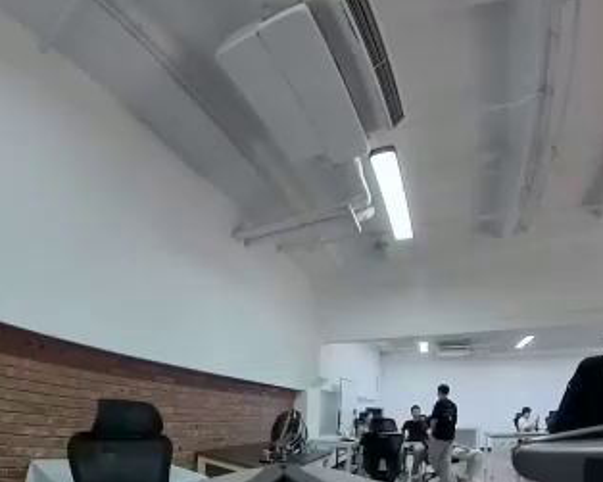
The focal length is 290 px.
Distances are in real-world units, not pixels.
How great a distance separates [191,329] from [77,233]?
1.01m

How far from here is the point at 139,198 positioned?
70.79 inches

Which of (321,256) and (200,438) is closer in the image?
(200,438)

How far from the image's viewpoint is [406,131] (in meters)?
2.38

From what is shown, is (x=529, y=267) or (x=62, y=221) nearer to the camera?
(x=62, y=221)

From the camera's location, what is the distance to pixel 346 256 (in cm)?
397.2

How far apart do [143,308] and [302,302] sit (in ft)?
7.74

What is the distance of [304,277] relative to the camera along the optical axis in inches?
154.46

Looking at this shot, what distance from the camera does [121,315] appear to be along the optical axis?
1.48 m

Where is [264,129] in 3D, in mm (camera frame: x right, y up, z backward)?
(-273, 860, -2261)

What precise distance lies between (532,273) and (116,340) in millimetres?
4138

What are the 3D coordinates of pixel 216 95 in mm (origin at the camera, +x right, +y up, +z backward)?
(-551, 1013, -1938)

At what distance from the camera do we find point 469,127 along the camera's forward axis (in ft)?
7.44

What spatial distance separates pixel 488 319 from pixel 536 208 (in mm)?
1356

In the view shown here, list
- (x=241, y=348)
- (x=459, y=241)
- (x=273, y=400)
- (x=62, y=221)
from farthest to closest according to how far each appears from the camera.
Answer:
1. (x=459, y=241)
2. (x=273, y=400)
3. (x=241, y=348)
4. (x=62, y=221)

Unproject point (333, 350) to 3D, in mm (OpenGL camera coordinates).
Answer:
(483, -1564, -3990)

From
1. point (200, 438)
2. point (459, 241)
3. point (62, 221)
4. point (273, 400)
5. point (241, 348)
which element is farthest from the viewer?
point (459, 241)

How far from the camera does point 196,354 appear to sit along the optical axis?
6.301 ft

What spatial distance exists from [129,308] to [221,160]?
54.00 inches

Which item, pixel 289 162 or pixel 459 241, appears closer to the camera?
pixel 289 162

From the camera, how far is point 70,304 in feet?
3.99

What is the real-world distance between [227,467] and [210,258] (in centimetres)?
164.1

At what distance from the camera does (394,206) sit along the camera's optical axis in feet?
7.70
